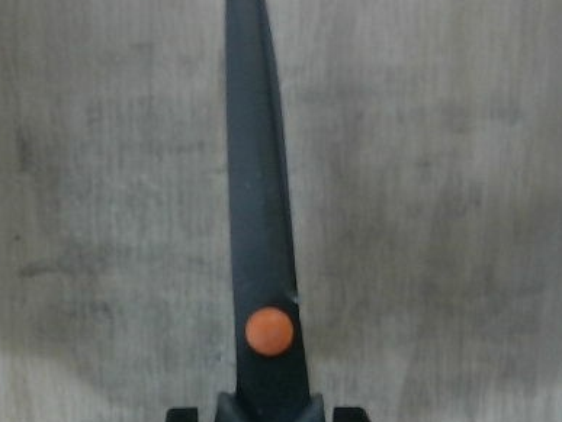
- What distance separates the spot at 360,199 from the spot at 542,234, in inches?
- Roughly 1.8 in in a straight line.
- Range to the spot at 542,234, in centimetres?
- Somewhere near 17.2 cm.
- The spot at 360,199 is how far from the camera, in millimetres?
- Somewhere near 168 mm.
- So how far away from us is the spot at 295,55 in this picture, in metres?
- Roughly 0.165 m from the viewpoint.
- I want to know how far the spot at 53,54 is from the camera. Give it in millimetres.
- I'd estimate 161 mm.
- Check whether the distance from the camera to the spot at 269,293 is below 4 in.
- no
